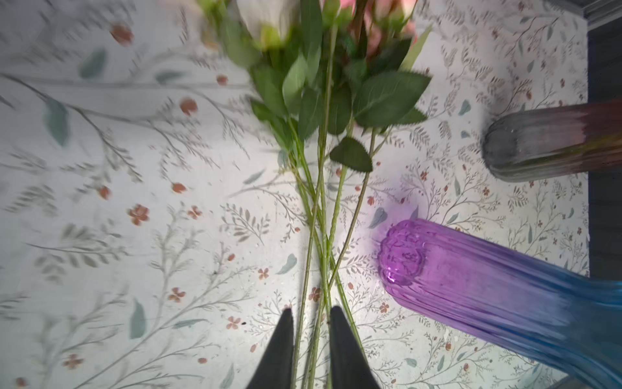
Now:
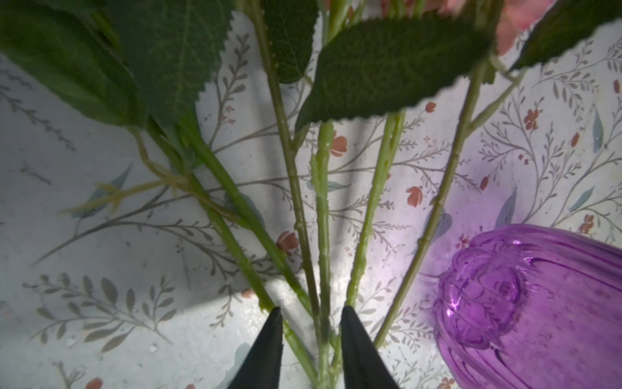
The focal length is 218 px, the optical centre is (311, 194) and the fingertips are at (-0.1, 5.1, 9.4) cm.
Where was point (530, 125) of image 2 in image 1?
[423, 178]
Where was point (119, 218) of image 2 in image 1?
[257, 186]
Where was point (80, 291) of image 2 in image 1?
[237, 213]
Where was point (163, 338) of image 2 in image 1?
[261, 242]
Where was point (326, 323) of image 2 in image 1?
[328, 253]
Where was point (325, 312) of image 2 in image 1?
[329, 242]
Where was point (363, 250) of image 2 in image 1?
[347, 220]
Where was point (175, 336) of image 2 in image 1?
[266, 242]
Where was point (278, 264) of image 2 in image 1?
[311, 217]
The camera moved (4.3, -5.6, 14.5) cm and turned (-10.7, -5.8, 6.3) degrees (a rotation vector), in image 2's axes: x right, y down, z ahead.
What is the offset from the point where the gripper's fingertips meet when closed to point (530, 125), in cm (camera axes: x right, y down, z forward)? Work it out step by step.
Same point in image 1: (423, 178)
Lens distortion: small
Without the rotation = (423, 178) rotated by (10.7, 5.8, -6.3) degrees = (453, 119)
Parallax in x = 453 - 530 = -77 px
Pixels from centre = 453 - 311 = 142 px
Depth = (focal length · move right - pixels from centre · move ahead) / parallax = (218 · 4.3 - 142 · 14.5) / (-77) = (937.4 - 2059) / (-77) = -1121.6 / (-77) = 14.6 cm
Right of the camera ≈ 14.7 cm
Down from the camera ≈ -4.3 cm
Offset = (right, down, depth) - fingertips = (14.7, -4.3, 14.6) - (-0.1, 5.1, 9.4) = (14.8, -9.4, 5.2) cm
Would the fingertips close on that exact spot? no
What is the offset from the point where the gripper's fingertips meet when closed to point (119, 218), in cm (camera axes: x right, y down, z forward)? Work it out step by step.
Same point in image 1: (257, 186)
Lens distortion: small
Without the rotation = (257, 186) rotated by (10.7, 5.8, -6.3) degrees = (276, 150)
Parallax in x = 276 - 119 = 157 px
Pixels from centre = 276 - 311 = -35 px
Depth = (focal length · move right - pixels from centre · move ahead) / parallax = (218 · 4.3 - (-35) · 14.5) / 157 = (937.4 - (-507.5)) / 157 = 1444.9 / 157 = 9.2 cm
Right of the camera = (x - centre x) · depth / focal length = (119 - 311) · 9.2 / 218 = -8.1 cm
Down from the camera = (y - centre y) · depth / focal length = (218 - 194) · 9.2 / 218 = 1.0 cm
Offset = (right, down, depth) - fingertips = (-8.1, 1.0, 9.2) - (-0.1, 5.1, 9.4) = (-8.0, -4.1, -0.2) cm
Would the fingertips close on that exact spot? no
